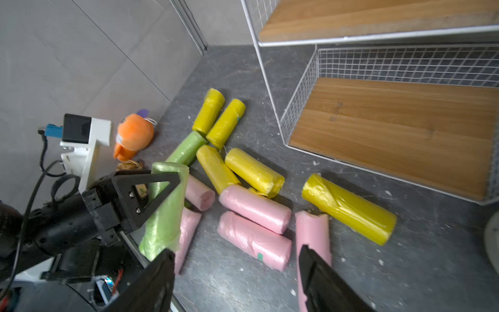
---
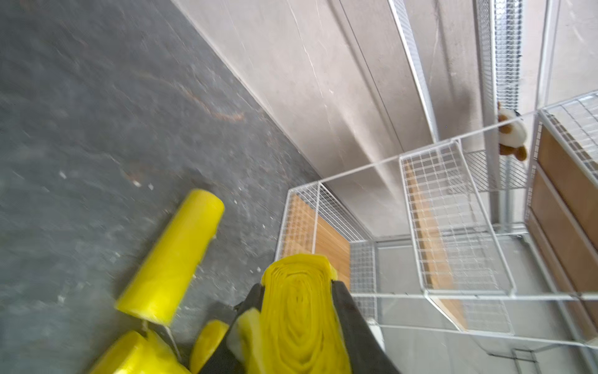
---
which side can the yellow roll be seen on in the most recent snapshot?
left
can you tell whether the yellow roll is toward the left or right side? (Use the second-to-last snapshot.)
right
